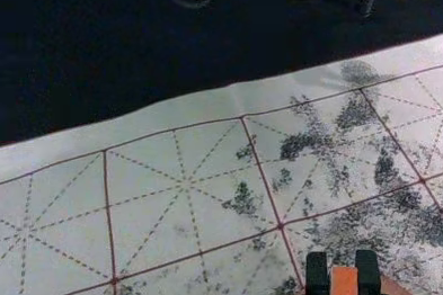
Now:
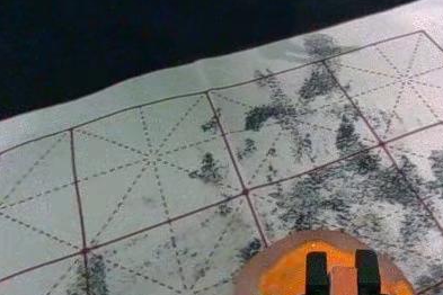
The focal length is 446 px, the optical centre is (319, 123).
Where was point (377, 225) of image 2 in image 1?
[418, 269]
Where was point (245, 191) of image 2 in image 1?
[279, 225]
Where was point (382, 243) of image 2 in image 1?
[424, 289]
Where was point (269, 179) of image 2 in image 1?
[305, 213]
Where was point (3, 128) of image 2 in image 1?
[37, 147]
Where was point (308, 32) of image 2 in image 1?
[345, 58]
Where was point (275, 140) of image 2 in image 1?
[311, 171]
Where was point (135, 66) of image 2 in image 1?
[170, 88]
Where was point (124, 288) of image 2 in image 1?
out of view
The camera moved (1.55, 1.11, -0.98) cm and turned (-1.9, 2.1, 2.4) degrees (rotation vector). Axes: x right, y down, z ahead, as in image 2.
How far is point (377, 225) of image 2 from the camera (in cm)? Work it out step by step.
Same point in image 1: (418, 269)
Lens distortion: small
With the camera's turn undone = (418, 269) rotated by (1.9, -2.1, -2.4) degrees = (406, 248)
Shift in x = 406 - 377 = 29 px
Pixels from centre = 406 - 319 = 87 px
Depth = (focal length * move right - pixels from centre * move ahead) / shift = (446 * 1.55 - 87 * (-0.98)) / 29 = (691.3 - (-85.26)) / 29 = 776.56 / 29 = 26.8 cm
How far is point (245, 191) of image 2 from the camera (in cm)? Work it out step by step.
Same point in image 1: (279, 225)
Lens distortion: small
With the camera's turn undone = (279, 225) rotated by (1.9, -2.1, -2.4) degrees = (267, 212)
Shift in x = 267 - 245 = 22 px
Pixels from centre = 267 - 319 = -52 px
Depth = (focal length * move right - pixels from centre * move ahead) / shift = (446 * 1.55 - (-52) * (-0.98)) / 22 = (691.3 - 50.96) / 22 = 640.34 / 22 = 29.1 cm
